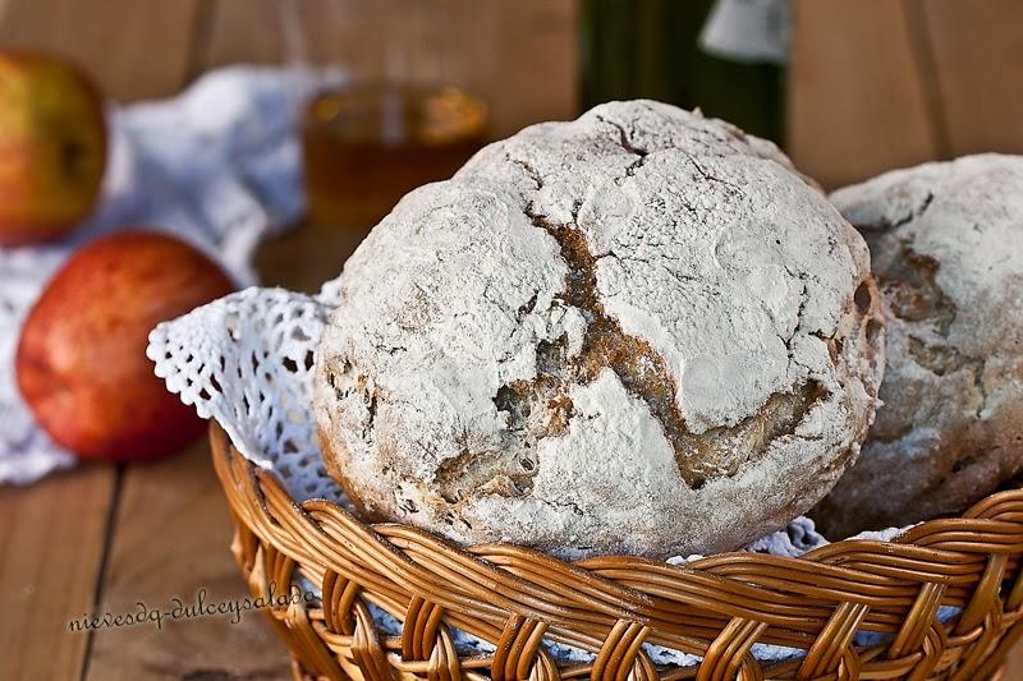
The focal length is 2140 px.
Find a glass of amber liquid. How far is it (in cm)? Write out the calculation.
Location: (382, 146)
Endpoints: (306, 179), (482, 102)
Size in pixels = √((482 - 306)² + (179 - 102)²) = 192 px
Physical size ≈ 8.2 cm
Distance from the camera = focal length · physical size / size in pixels = 2140 · 8.2 / 192 = 91.4 cm
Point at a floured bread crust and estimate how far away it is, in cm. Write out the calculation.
Location: (604, 343)
Endpoints: (316, 389), (876, 300)
Size in pixels = √((876 - 316)² + (389 - 300)²) = 567 px
Physical size ≈ 15.0 cm
Distance from the camera = focal length · physical size / size in pixels = 2140 · 15.0 / 567 = 56.6 cm
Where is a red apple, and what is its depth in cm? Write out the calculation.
Location: (110, 346)
Endpoints: (82, 456), (146, 234)
Size in pixels = √((146 - 82)² + (456 - 234)²) = 231 px
Physical size ≈ 8.1 cm
Distance from the camera = focal length · physical size / size in pixels = 2140 · 8.1 / 231 = 75.0 cm
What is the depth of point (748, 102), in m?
0.882
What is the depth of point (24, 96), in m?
0.868
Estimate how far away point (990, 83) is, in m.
1.011
